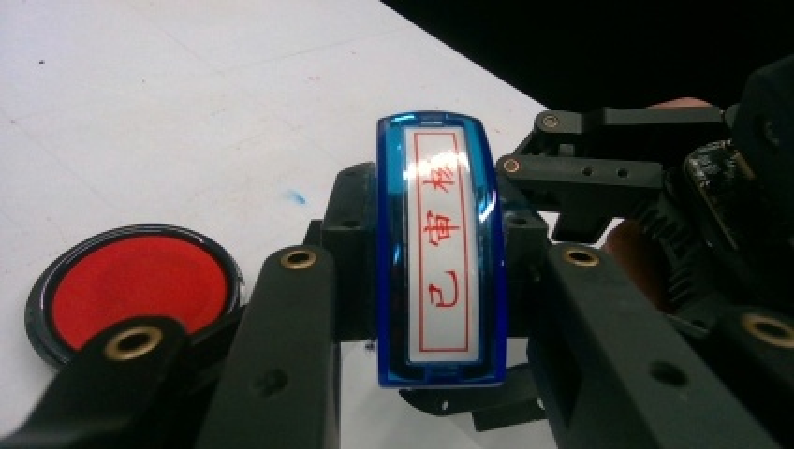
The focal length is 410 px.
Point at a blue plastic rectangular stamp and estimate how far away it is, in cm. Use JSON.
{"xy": [442, 309], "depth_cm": 7.9}
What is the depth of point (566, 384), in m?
0.070
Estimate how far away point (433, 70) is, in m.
0.412
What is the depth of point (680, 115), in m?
0.126
